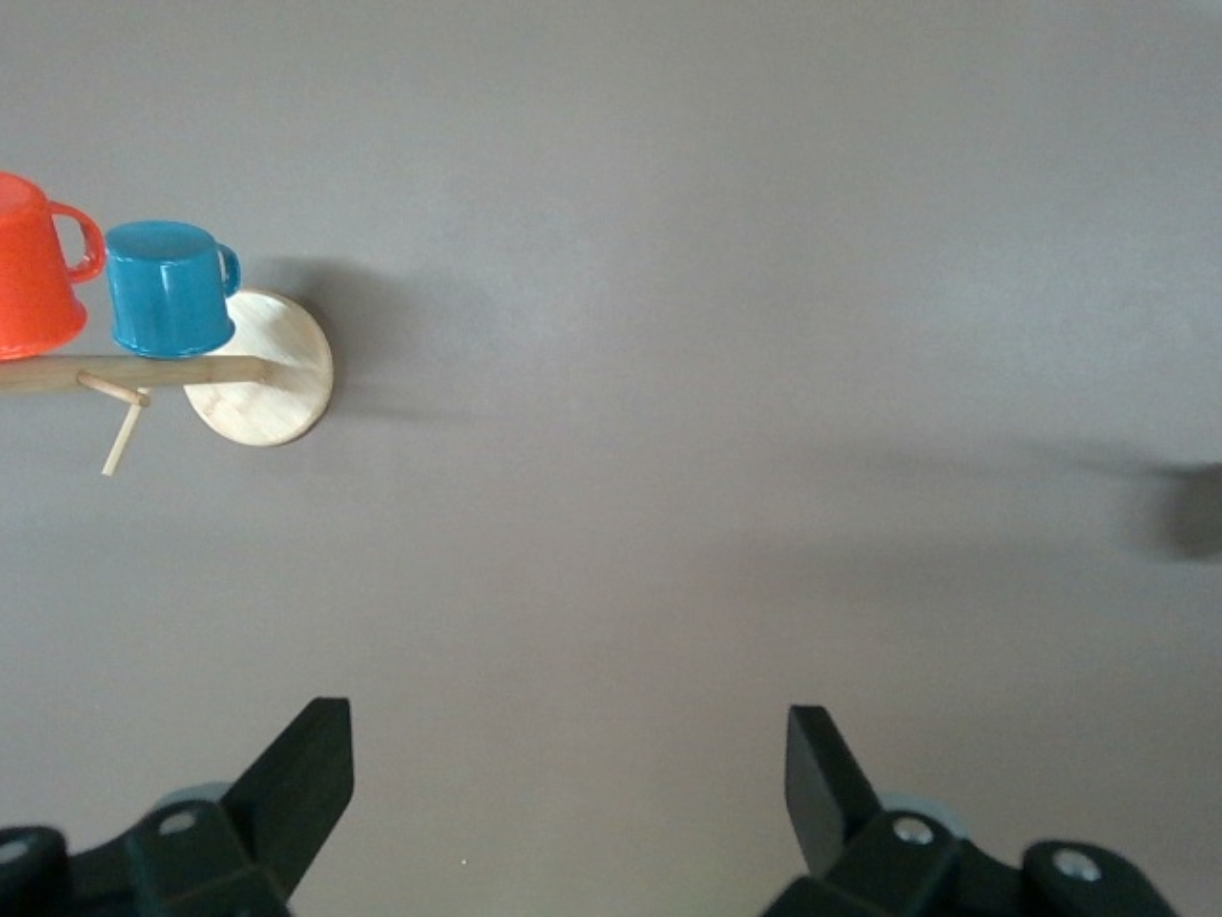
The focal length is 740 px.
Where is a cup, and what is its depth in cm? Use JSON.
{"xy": [172, 276], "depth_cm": 46.5}
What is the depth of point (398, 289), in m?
0.61
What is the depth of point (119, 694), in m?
0.68
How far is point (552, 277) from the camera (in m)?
0.60
